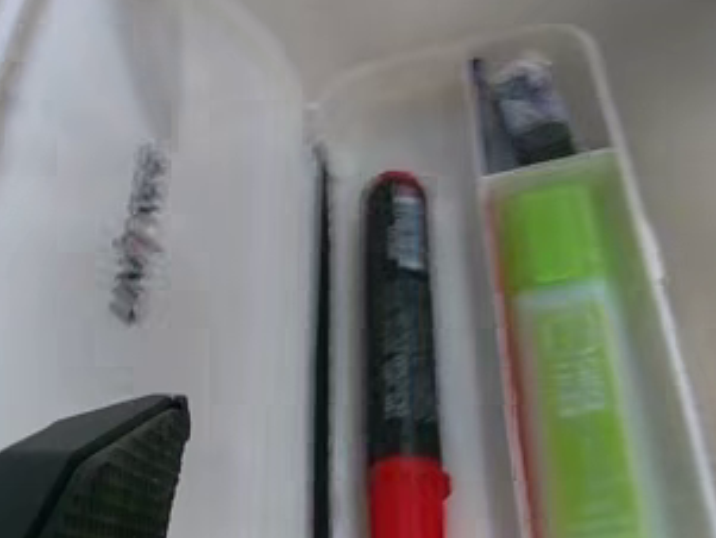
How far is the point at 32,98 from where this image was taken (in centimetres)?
17.4

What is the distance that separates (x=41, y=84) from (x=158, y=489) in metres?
0.11

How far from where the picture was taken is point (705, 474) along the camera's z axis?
0.595 ft

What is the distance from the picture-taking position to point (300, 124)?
0.27 m

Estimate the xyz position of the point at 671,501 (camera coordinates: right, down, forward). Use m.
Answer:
(0.064, 0.047, 0.182)

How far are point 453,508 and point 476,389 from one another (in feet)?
0.10

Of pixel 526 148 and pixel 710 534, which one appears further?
pixel 526 148

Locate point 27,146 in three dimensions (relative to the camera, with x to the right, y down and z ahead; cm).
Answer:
(-5.6, -2.1, 16.8)

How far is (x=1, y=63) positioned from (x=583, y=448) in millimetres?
130

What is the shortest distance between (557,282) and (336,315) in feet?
0.20

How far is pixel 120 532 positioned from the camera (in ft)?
0.27

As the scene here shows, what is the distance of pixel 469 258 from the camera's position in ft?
0.81

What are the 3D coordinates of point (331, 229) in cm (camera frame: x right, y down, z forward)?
(-0.7, -1.0, 26.1)

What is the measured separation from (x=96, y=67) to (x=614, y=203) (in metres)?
0.12

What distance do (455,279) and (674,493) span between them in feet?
0.28

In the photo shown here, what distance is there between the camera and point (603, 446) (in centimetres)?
18.7

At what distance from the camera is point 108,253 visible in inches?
6.92

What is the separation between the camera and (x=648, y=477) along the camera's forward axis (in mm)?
188

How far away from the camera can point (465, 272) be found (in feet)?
0.81
